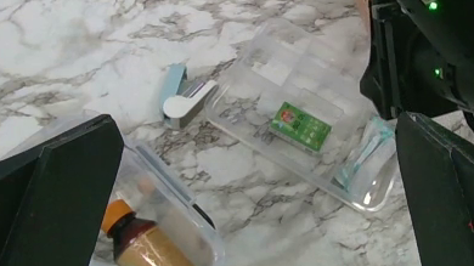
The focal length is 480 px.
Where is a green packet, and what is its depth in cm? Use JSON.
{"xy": [298, 128], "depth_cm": 48.7}
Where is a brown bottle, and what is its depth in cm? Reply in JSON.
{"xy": [147, 255], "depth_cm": 37.5}
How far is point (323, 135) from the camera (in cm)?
48.9
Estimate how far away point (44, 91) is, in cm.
48.4
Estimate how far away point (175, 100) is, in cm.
47.5
